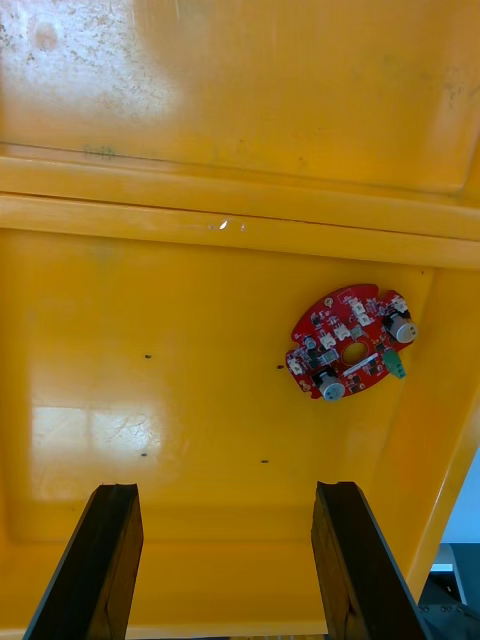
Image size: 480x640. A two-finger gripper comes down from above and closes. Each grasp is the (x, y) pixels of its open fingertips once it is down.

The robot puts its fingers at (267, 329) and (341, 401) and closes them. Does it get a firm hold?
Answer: Yes

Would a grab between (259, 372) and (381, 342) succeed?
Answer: No

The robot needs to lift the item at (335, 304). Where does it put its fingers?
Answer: [[289, 308], [348, 400]]

